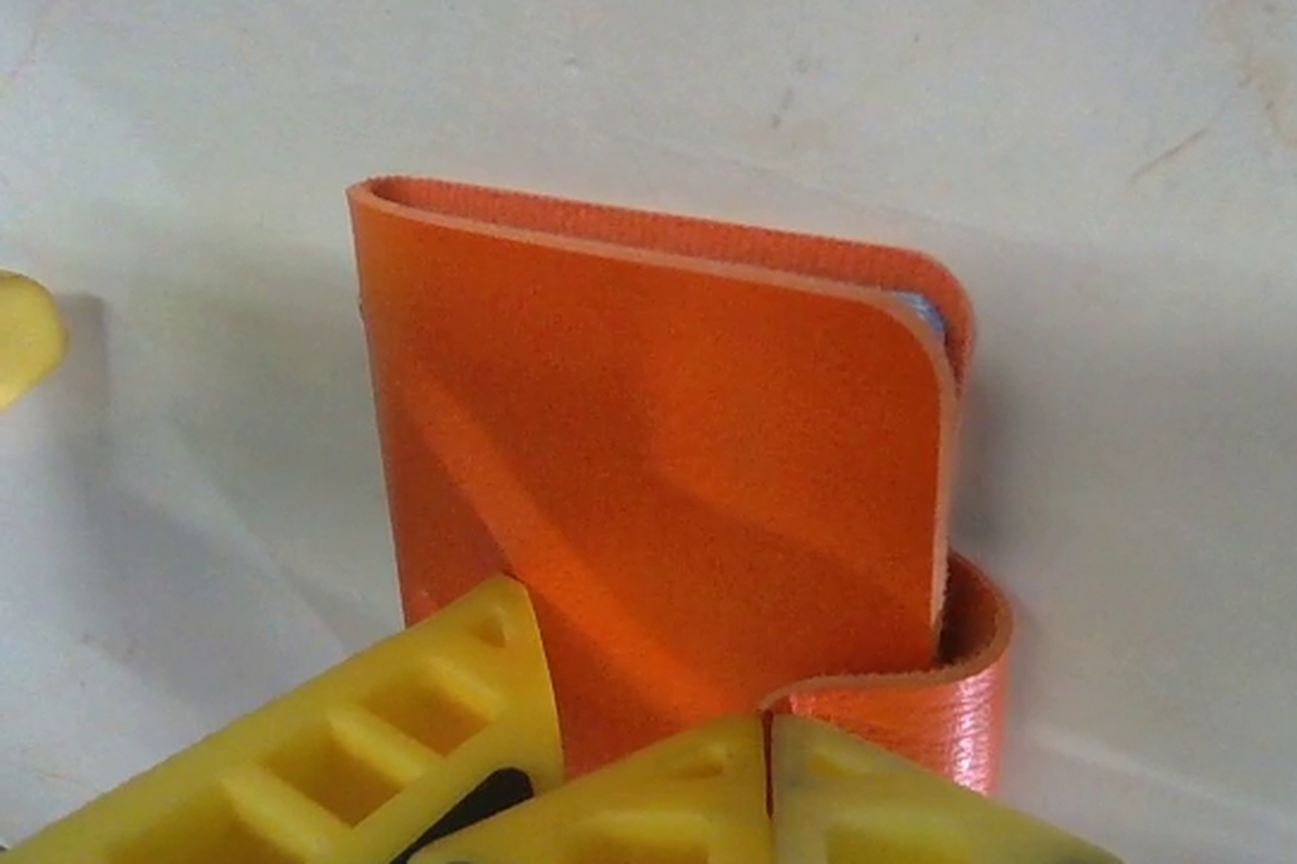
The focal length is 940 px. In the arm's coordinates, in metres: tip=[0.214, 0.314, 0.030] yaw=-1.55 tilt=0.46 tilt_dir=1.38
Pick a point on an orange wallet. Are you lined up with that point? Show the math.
Orange wallet: at (679, 422)
Going straight down, the gripper lands at: (800, 720)
Gap right in the picture: about -0.014 m
Gap up in the picture: about 0.031 m
Picture right, in the arm's axes = (cos(yaw), sin(yaw)) = (cos(-1.55), sin(-1.55)) = (0.021, -1.000)
Picture up, in the arm's axes = (-sin(yaw), cos(yaw)) = (1.000, 0.021)
Move = gap right * picture right + gap up * picture up = -0.014 * (0.021, -1.000) + 0.031 * (1.000, 0.021) = (0.031, 0.015) m
Target = tip + move = (0.214, 0.314) + (0.031, 0.015) = (0.245, 0.329) m
Length of the move = sqrt(0.031^2 + 0.015^2) = 0.034 m
Lined up (within 0.02 m)? 0.034 >= 0.02, so no
